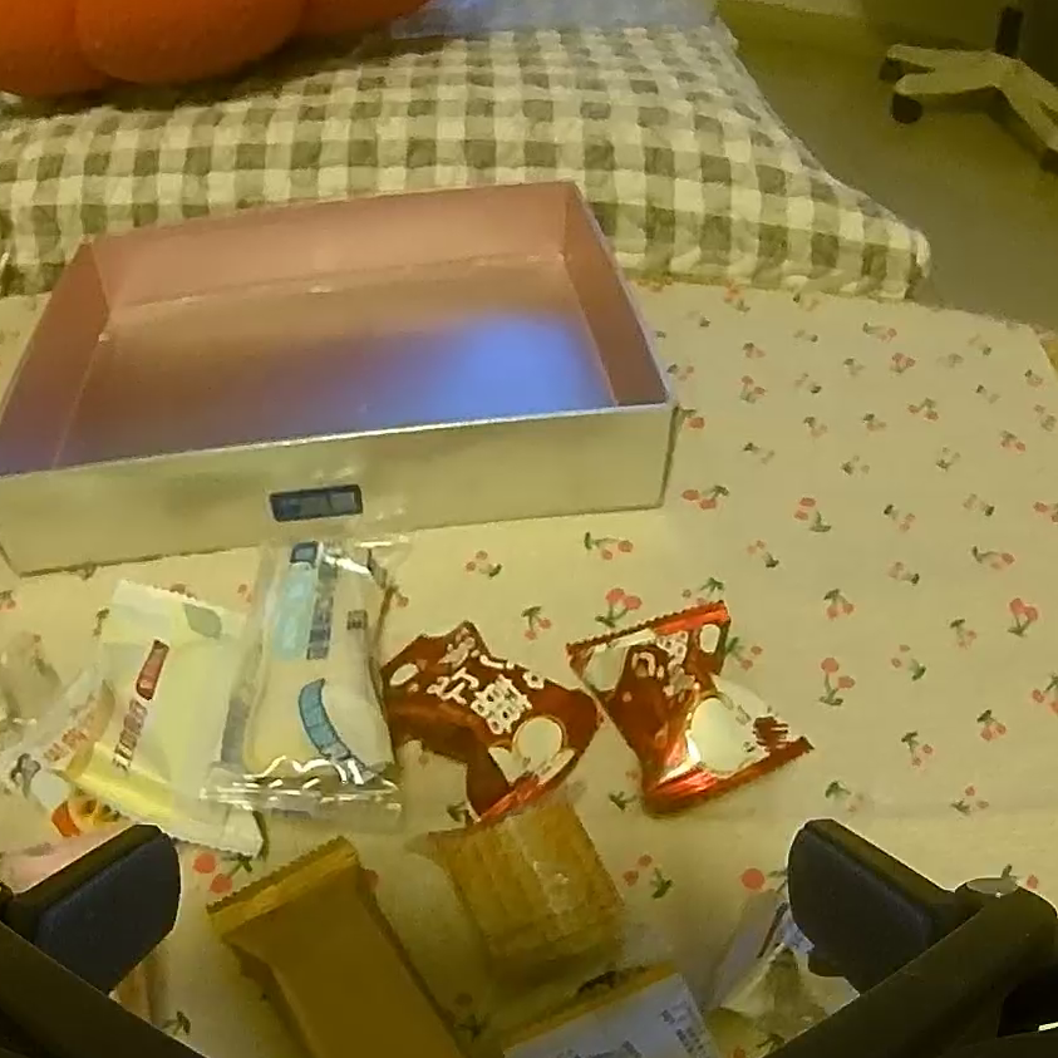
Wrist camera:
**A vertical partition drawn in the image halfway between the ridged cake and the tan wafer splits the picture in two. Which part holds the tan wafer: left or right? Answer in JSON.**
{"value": "left"}

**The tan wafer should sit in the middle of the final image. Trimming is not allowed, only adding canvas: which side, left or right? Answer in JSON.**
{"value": "left"}

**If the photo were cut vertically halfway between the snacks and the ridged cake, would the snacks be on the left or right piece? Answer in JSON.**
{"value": "left"}

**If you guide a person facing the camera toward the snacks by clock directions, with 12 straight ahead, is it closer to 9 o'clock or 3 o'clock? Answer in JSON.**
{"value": "3 o'clock"}

